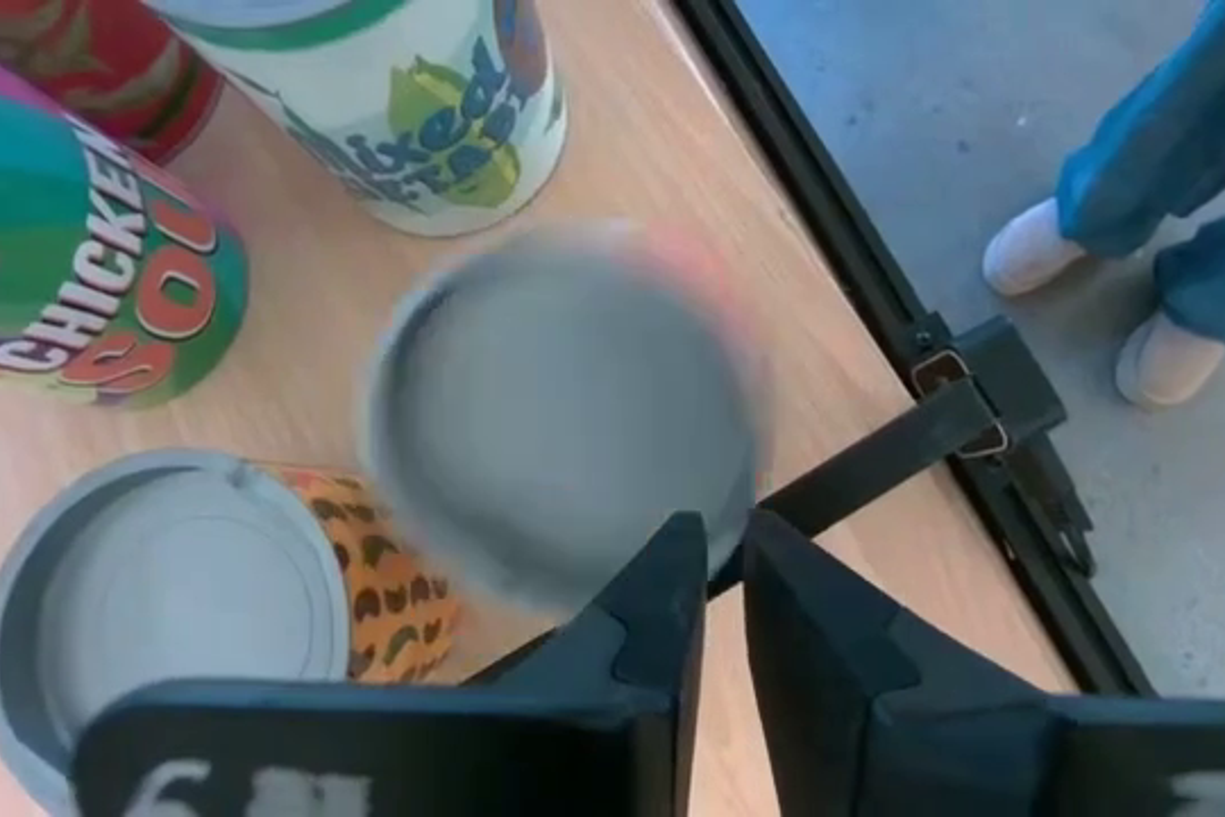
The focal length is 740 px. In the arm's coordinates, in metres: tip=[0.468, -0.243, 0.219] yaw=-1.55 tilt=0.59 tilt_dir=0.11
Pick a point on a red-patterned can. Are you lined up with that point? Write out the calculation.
Red-patterned can: at (94, 48)
Where the gripper would land: (714, 564)
Gap right in the image ≈ -0.146 m
Gap up in the image ≈ 0.120 m
Image right, in the arm's axes = (cos(yaw), sin(yaw)) = (cos(-1.55), sin(-1.55)) = (0.021, -1.000)
Image up, in the arm's axes = (-sin(yaw), cos(yaw)) = (1.000, 0.021)
Move = gap right * image right + gap up * image up = -0.146 * (0.021, -1.000) + 0.120 * (1.000, 0.021) = (0.117, 0.149) m
New position = tip + move = (0.468, -0.243) + (0.117, 0.149) = (0.585, -0.094) m
Length of the move = sqrt(0.117^2 + 0.149^2) = 0.189 m
Lined up (within 0.02 m)? 0.189 >= 0.02, so no
